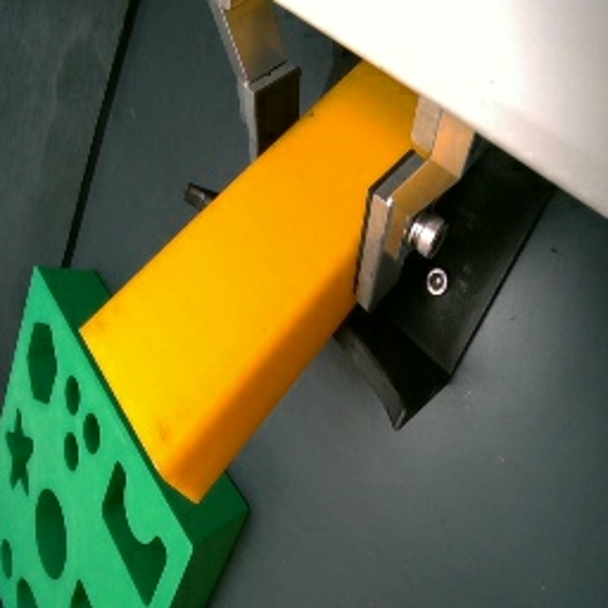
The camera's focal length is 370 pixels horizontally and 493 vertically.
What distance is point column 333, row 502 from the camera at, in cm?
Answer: 21.3
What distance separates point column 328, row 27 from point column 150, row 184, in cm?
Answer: 25.3
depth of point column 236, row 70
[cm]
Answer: 14.0
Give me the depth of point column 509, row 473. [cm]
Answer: 16.5
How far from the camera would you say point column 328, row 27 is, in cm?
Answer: 8.7
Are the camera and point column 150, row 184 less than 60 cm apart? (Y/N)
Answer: Y
